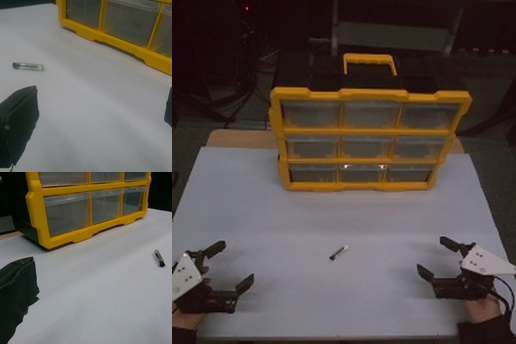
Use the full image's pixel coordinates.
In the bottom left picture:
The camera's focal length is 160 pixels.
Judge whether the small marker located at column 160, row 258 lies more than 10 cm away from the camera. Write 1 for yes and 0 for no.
1
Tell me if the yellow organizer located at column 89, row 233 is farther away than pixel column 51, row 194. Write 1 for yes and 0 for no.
1
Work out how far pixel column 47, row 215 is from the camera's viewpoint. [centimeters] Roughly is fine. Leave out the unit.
31
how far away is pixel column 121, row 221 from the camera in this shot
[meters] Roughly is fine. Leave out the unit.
0.45
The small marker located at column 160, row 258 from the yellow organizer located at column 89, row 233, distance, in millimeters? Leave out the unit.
176
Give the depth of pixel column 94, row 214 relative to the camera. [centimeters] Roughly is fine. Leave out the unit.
39
